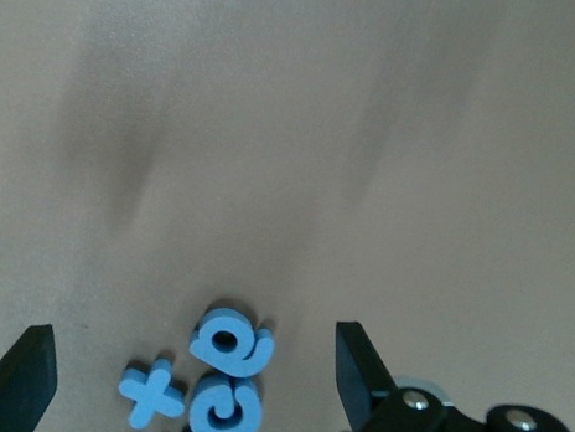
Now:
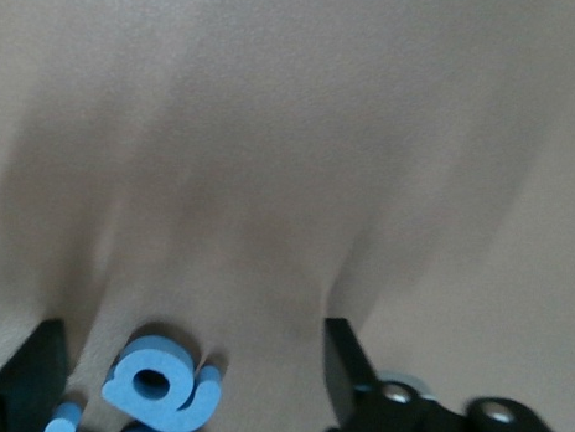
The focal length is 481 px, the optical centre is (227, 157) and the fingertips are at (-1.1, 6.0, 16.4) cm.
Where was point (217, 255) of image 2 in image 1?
[259, 234]
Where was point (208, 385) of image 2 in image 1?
[265, 340]
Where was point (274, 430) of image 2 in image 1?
[311, 374]
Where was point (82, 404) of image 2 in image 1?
[171, 358]
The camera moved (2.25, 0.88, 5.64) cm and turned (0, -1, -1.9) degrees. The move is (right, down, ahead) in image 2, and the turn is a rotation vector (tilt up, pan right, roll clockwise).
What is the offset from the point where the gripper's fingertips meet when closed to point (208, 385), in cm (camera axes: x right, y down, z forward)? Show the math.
Same point in image 1: (265, 340)
Lens distortion: small
With the camera's turn undone = (265, 340) rotated by (0, 1, 1.9) degrees = (267, 342)
Disparity in x = 267 − 208 = 59 px
Pixels from centre = 267 − 227 = 40 px
Depth = (focal length × move right − pixels from centre × move ahead) ÷ disparity = (481 × 2.25 − 40 × 5.64) ÷ 59 = (1082.25 − 225.6) ÷ 59 = 856.65 ÷ 59 = 14.5 cm
Right of the camera = (x − centre x) × depth ÷ focal length = (208 − 227) × 14.5 ÷ 481 = -0.6 cm
Down from the camera = (y − centre y) × depth ÷ focal length = (385 − 157) × 14.5 ÷ 481 = 6.9 cm
From the fingertips = (right, down, depth) − fingertips = (-0.6, 6.9, 14.5) − (-1.1, 6.0, 16.4) = (0.5, 0.9, -1.9) cm
Would the fingertips close on that exact spot? yes
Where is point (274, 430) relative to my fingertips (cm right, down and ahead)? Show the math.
Same point in image 1: (311, 374)
Lens distortion: small
With the camera's turn undone = (311, 374) rotated by (0, 1, 1.9) degrees = (312, 377)
Disparity in y = 377 − 430 = -53 px
Pixels from centre = 377 − 157 = 220 px
Depth = (focal length × move down − pixels from centre × move ahead) ÷ disparity = (481 × 0.88 − 220 × 5.64) ÷ (-53) = (423.28 − 1240.8) ÷ (-53) = -817.52 ÷ (-53) = 15.4 cm
Right of the camera = (x − centre x) × depth ÷ focal length = (274 − 227) × 15.4 ÷ 481 = 1.5 cm
Down from the camera = (y − centre y) × depth ÷ focal length = (430 − 157) × 15.4 ÷ 481 = 8.7 cm
From the fingertips = (right, down, depth) − fingertips = (1.5, 8.7, 15.4) − (-1.1, 6.0, 16.4) = (2.6, 2.7, -1.0) cm
Would the fingertips close on that exact spot? no
